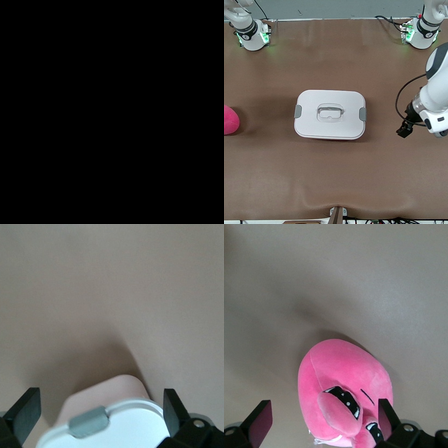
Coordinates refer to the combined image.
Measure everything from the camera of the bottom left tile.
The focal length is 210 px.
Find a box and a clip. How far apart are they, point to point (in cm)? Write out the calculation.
Box: pixel (127, 428), depth ≈ 33.1 cm
Clip: pixel (87, 422), depth ≈ 32.3 cm
Offset across the image ≈ 6.3 cm
Depth offset = 33.1 - 32.3 = 0.8 cm
Total distance = sqrt(offset across the image^2 + depth offset^2) = sqrt(6.3^2 + 0.8^2) = 6.4 cm
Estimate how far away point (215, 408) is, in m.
0.514
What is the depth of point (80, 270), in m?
0.418
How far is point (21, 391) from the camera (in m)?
0.475
